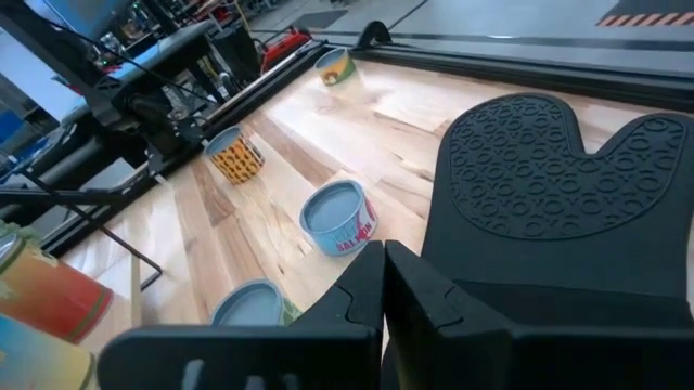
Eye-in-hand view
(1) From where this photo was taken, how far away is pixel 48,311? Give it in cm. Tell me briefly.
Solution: The distance between the lens and pixel 48,311 is 31.1 centimetres.
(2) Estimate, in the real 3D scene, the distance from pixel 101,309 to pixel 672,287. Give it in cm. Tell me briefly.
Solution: The vector from pixel 101,309 to pixel 672,287 has a length of 44.5 centimetres.
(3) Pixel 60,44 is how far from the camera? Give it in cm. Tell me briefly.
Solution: The camera sees pixel 60,44 at a depth of 53.1 centimetres.
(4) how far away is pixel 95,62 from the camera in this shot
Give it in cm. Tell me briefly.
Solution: Along the camera's viewing axis, pixel 95,62 is 57.0 centimetres out.
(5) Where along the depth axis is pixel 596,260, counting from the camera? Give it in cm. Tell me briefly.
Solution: Pixel 596,260 lies at roughly 19.8 centimetres from the camera.
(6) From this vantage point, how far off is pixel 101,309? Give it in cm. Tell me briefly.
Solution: Measured from the camera, pixel 101,309 is 34.3 centimetres away.
